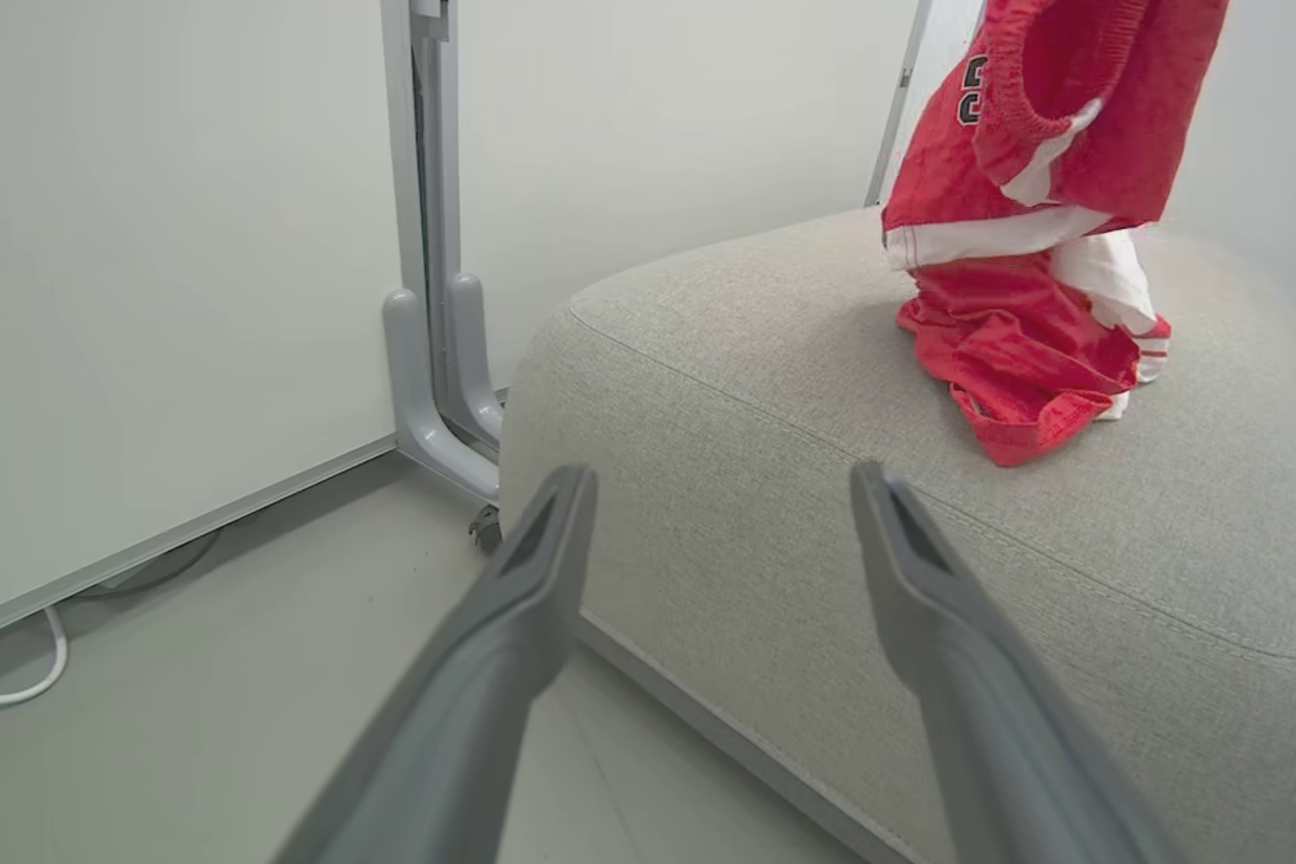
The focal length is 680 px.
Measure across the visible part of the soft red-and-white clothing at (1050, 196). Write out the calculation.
Actual span ≈ 13.3 cm
Opposite edges: (901, 169), (1157, 216)
Apparent span = √((1157 - 901)² + (216 - 169)²) = 260 px
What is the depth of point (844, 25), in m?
1.150
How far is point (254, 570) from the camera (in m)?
0.655
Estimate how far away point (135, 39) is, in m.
0.426
